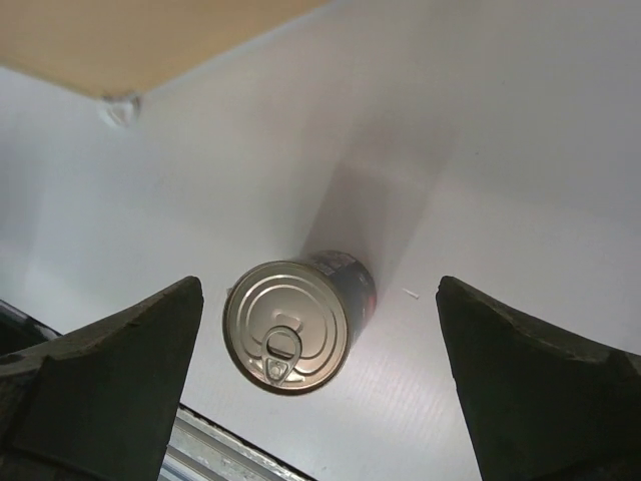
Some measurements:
Query: How far must the jaws travel forward to reach the level of the can (cm)? Reply in plain English.
Result: 2.2 centimeters along the approach axis.
